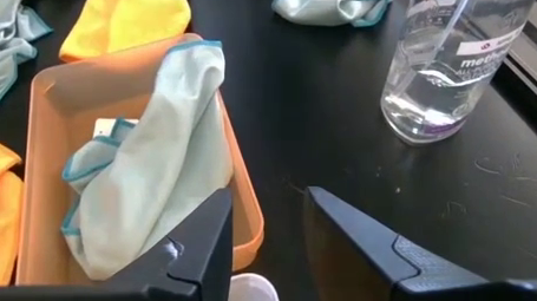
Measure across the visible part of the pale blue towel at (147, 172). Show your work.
Actual span ≈ 19.2 cm
Edges: (72, 253), (216, 98)
Span in the image = √((216 - 72)² + (253 - 98)²) = 212 px
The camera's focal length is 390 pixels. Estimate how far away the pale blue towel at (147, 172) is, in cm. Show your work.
Distance = focal length · actual span / span in the image = 390 · 19.2 / 212 = 35.3 cm
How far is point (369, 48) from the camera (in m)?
0.497
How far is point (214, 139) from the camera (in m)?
0.350
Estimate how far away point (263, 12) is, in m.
0.561
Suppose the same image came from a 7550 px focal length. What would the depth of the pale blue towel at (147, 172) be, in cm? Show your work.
Distance = focal length · actual span / span in the image = 7550 · 19.2 / 212 = 683.8 cm
